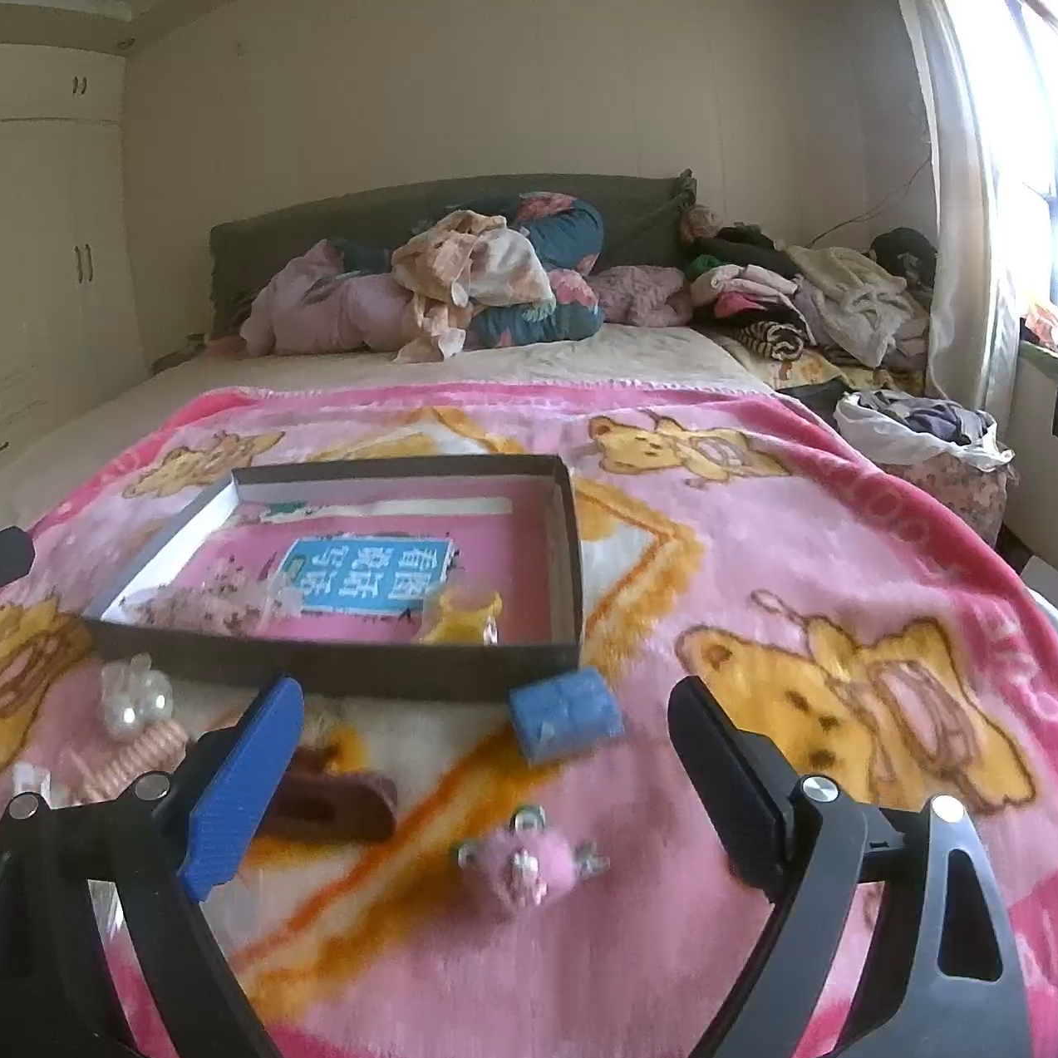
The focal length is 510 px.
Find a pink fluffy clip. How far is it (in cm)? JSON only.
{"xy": [524, 865], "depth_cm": 14.2}
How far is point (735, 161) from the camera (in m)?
1.530
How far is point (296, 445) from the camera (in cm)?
58.6
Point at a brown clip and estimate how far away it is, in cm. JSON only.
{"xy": [332, 811], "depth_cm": 17.4}
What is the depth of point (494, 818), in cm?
18.4
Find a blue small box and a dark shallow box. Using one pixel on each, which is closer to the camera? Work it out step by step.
Blue small box: at (564, 714), depth ≈ 20.1 cm
Dark shallow box: at (342, 660), depth ≈ 22.8 cm
Comparison: 20.1 < 22.8
Closer: blue small box
